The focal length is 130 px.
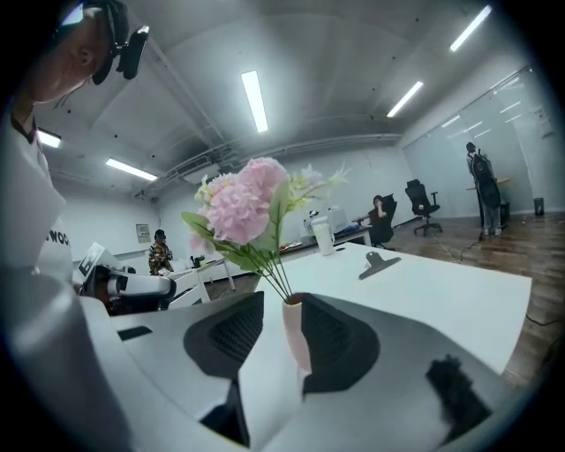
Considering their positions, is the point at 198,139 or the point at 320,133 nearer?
the point at 198,139

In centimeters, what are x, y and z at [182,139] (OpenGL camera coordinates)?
(-222.0, 189.1, -221.3)

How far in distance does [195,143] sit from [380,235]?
4.27 metres

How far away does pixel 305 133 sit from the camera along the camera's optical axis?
319.4 cm

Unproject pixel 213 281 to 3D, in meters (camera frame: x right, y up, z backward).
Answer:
(-1.960, -1.557, -3.327)

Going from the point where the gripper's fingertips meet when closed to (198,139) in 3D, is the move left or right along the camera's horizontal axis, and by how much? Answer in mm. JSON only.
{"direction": "left", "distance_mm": 1950}

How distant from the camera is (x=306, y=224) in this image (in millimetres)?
1678

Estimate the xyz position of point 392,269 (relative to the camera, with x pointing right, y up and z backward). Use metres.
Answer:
(0.362, -0.146, -0.357)

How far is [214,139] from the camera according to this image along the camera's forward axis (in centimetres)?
263.1

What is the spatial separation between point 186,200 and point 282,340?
14.750 ft

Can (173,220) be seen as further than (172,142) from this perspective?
Yes

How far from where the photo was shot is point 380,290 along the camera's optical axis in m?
0.29

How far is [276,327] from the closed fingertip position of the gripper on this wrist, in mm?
275

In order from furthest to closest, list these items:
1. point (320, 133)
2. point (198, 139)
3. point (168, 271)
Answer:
1. point (320, 133)
2. point (198, 139)
3. point (168, 271)

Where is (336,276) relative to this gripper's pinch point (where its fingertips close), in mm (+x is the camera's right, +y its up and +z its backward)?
(213, -143, -367)

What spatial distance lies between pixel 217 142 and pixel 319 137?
2666 millimetres

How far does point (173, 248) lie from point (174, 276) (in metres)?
2.54

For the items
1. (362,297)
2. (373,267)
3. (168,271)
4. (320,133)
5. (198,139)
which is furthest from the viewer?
(320,133)

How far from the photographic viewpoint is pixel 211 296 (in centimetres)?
251.4

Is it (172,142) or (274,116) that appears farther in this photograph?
(274,116)

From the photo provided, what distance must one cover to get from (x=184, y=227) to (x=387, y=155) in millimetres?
6754

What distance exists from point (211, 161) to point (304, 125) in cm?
261.7

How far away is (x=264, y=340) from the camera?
0.25 metres

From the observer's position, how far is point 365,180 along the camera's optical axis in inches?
131.15

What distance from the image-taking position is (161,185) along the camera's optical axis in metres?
2.95

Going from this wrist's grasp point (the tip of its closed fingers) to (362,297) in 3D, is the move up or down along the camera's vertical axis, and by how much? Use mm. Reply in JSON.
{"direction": "down", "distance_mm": 139}

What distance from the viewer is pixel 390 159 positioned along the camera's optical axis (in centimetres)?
331.6
